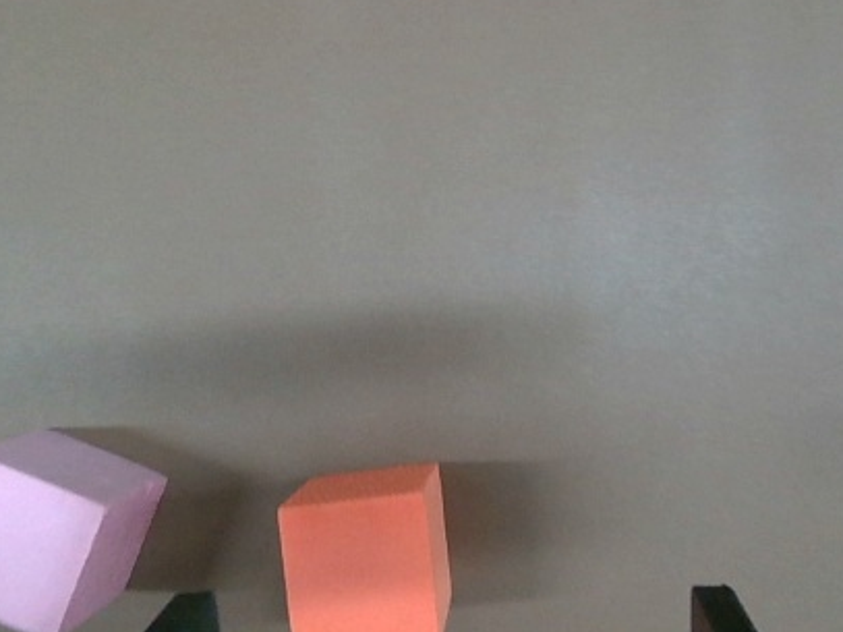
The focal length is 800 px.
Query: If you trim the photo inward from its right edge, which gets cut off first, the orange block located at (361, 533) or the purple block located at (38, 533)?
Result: The orange block
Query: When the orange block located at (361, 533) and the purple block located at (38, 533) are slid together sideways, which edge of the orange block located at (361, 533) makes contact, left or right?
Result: Left
